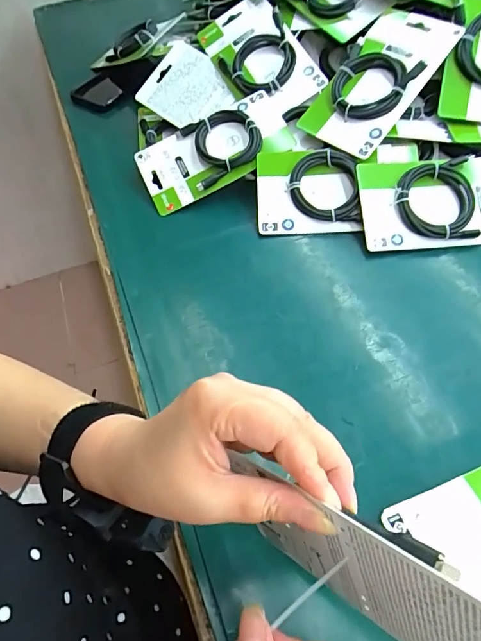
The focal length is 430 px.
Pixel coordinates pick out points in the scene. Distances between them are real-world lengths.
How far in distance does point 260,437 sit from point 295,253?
0.974ft

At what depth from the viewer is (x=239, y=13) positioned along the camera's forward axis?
1.921ft

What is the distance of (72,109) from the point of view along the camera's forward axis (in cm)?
64.7

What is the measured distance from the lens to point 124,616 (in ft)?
1.039

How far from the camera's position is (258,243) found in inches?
18.71

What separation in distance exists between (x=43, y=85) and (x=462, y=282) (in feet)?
3.561

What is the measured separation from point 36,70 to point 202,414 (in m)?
1.127

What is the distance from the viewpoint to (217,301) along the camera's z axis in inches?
16.93

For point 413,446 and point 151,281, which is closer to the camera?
point 413,446

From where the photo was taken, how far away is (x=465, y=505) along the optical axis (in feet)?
0.981

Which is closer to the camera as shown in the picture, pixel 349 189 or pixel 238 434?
pixel 238 434

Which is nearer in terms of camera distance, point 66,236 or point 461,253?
point 461,253

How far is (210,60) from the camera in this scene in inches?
22.77

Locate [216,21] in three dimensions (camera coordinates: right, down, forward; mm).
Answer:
(-32, -401, 579)

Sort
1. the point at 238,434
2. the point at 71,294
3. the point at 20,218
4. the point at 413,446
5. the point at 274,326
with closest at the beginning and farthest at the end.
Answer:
the point at 238,434
the point at 413,446
the point at 274,326
the point at 20,218
the point at 71,294

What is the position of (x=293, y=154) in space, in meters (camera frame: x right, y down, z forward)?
(0.061, -0.191, 0.494)

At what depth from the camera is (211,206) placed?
1.666ft

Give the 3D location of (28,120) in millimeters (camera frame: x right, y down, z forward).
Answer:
(-552, -521, 1126)

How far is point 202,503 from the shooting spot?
199mm

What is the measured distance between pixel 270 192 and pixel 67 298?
47.47 inches

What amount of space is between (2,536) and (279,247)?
0.355 m

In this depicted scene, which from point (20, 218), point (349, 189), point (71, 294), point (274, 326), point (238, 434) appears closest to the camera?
point (238, 434)

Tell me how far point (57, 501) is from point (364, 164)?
1.392ft
